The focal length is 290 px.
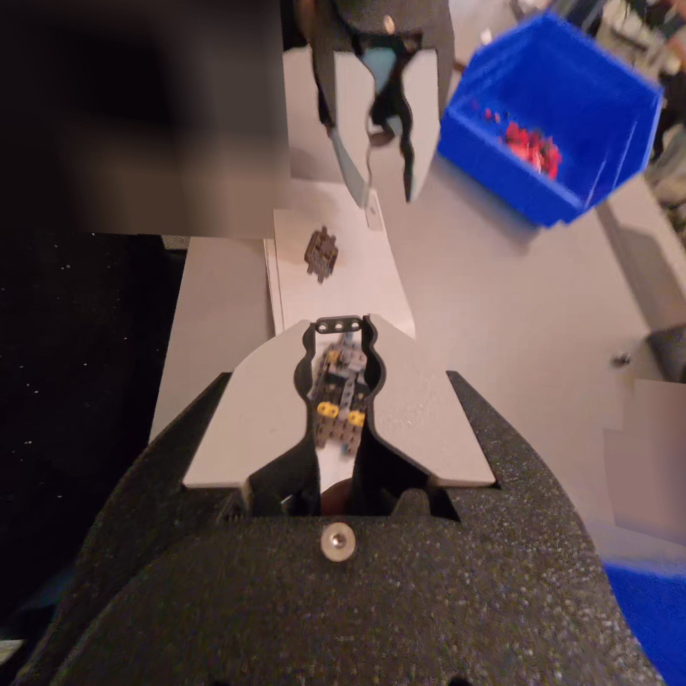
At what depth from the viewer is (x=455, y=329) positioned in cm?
29.0

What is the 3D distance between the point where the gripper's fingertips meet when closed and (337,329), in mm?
4

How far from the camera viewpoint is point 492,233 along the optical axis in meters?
0.365

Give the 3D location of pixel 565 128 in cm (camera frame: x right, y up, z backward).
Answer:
(38.0, 36.5, -49.1)

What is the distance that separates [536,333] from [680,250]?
0.434 meters

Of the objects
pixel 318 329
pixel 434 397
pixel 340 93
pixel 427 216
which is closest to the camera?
pixel 434 397

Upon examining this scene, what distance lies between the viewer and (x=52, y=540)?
0.206 m

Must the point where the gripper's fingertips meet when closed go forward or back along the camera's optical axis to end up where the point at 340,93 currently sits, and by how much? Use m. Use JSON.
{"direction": "forward", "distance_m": 0.048}

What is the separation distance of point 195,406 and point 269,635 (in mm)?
57

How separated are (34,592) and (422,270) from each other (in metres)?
0.424

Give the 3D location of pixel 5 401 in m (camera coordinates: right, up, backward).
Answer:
(-0.198, -0.034, -0.169)

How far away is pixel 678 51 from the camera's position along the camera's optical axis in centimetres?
135.4

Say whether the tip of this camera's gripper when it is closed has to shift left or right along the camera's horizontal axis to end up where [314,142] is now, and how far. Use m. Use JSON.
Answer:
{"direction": "left", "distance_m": 0.031}

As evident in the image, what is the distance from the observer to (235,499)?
2.43 inches

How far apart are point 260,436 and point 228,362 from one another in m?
0.157

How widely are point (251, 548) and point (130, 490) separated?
3.3 centimetres

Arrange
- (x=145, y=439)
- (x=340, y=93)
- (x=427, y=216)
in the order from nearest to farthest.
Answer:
(x=340, y=93) → (x=145, y=439) → (x=427, y=216)

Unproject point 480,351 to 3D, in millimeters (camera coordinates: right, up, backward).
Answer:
(138, -8, -290)

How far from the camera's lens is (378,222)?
0.314 meters

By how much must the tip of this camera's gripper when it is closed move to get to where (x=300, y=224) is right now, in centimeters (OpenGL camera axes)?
(-4.0, 10.6, -13.8)

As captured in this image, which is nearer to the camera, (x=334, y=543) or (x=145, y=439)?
(x=334, y=543)

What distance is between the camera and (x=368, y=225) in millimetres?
308

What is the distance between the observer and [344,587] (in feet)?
0.146

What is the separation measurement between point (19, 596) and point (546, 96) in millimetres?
862

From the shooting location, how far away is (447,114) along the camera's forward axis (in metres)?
0.341

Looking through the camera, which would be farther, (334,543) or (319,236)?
(319,236)

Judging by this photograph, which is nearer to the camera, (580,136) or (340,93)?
(340,93)
